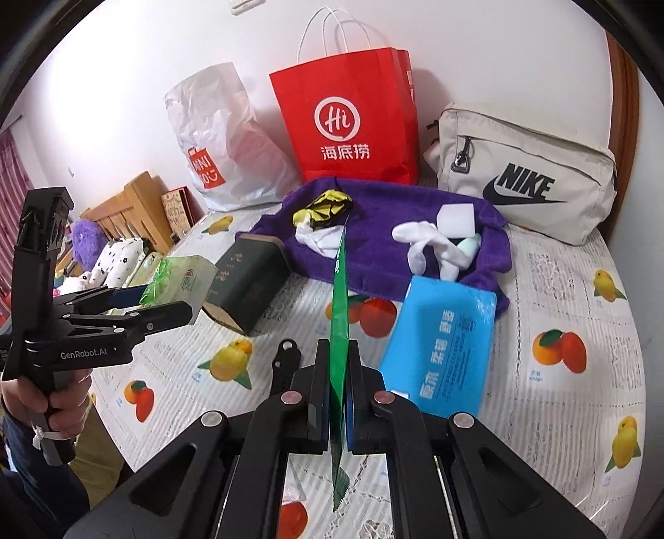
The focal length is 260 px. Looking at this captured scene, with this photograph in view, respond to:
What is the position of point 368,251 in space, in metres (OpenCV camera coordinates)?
(0.044, -0.044, 0.357)

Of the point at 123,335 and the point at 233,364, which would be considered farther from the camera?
the point at 233,364

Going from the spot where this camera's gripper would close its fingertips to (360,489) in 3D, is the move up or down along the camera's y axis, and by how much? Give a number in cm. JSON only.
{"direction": "down", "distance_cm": 14.0}

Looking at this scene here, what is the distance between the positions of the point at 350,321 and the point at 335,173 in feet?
1.005

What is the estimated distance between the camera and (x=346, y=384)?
0.084m

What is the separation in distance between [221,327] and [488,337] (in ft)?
1.036

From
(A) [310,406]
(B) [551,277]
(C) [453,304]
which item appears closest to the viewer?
(A) [310,406]

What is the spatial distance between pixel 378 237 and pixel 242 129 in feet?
1.090

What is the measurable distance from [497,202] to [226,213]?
21.81 inches

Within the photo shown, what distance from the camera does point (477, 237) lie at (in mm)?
293

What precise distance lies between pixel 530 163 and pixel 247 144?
49.2cm

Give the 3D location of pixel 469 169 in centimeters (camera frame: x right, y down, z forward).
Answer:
(20.8, -17.7, 33.7)

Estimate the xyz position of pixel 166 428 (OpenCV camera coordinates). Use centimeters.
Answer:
(-21.1, 18.0, 22.5)

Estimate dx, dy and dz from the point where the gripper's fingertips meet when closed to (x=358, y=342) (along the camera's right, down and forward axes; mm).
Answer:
(22, 28, 141)

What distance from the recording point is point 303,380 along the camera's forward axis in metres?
0.086

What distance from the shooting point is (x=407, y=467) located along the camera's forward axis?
0.046 m

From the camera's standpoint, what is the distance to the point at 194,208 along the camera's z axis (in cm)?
84.0

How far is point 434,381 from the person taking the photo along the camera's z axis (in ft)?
0.547

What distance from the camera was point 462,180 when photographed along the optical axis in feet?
1.156

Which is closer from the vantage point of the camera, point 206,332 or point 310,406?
point 310,406

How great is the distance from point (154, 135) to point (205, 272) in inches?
34.52

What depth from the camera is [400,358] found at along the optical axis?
189 millimetres

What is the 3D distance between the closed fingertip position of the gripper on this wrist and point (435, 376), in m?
0.088

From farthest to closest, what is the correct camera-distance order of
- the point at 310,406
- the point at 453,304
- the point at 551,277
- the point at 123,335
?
the point at 551,277
the point at 453,304
the point at 123,335
the point at 310,406

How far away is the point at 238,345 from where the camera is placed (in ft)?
0.973

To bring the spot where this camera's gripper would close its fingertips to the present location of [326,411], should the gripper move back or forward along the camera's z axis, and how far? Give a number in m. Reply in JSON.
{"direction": "back", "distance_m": 0.059}

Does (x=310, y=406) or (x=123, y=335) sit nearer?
(x=310, y=406)
